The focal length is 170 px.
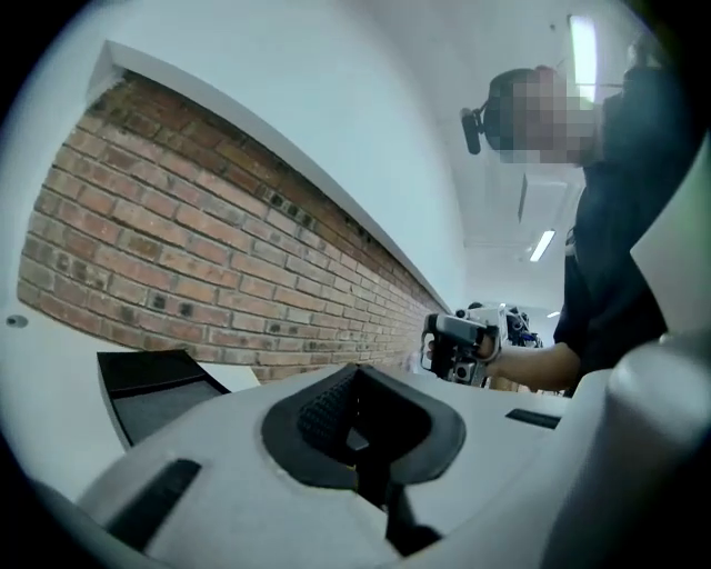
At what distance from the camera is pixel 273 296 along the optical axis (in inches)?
21.77

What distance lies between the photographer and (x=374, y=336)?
1073 mm

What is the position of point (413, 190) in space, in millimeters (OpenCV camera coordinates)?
(383, -598, 981)

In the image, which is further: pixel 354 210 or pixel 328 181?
pixel 354 210

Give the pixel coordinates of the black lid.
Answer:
(156, 383)

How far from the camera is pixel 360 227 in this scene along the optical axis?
2.798 feet

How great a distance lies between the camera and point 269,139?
369 mm

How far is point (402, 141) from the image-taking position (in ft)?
2.705

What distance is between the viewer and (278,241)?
0.544m

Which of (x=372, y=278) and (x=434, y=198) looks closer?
(x=372, y=278)

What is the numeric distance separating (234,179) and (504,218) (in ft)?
11.694

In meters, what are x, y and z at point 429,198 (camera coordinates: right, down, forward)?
(0.610, -0.691, 1.230)

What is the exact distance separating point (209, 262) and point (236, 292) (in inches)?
4.70

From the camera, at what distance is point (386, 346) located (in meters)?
1.211

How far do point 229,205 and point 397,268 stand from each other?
3.462 feet

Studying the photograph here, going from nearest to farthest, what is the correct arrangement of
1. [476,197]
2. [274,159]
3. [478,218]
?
[274,159], [476,197], [478,218]

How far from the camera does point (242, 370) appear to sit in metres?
0.453

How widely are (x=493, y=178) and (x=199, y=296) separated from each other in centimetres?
308.8
